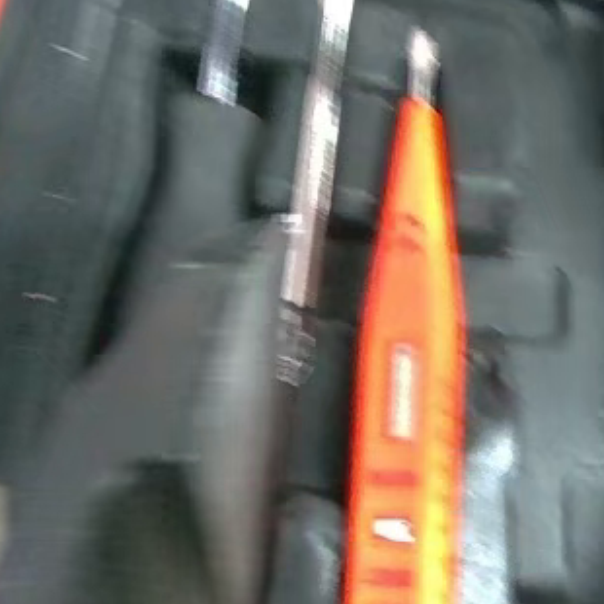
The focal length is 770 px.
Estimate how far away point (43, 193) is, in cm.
13.6
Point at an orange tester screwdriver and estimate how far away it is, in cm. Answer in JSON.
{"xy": [400, 583], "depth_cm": 12.9}
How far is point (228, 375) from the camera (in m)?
0.07
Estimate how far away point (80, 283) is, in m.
0.13
